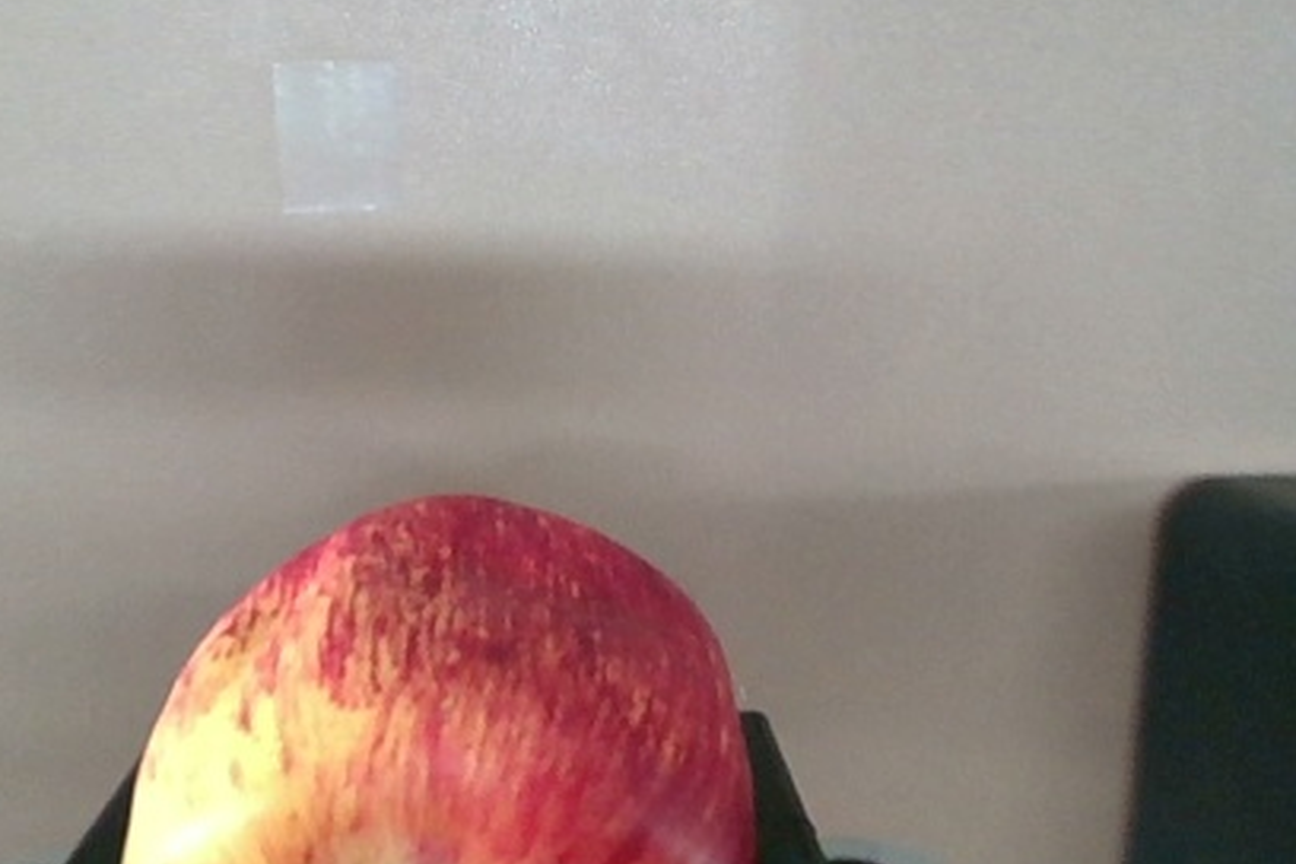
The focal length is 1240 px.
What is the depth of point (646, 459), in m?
0.26
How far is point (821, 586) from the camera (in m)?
0.27
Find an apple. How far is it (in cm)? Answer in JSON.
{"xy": [443, 817], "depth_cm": 10.6}
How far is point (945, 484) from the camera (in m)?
0.27
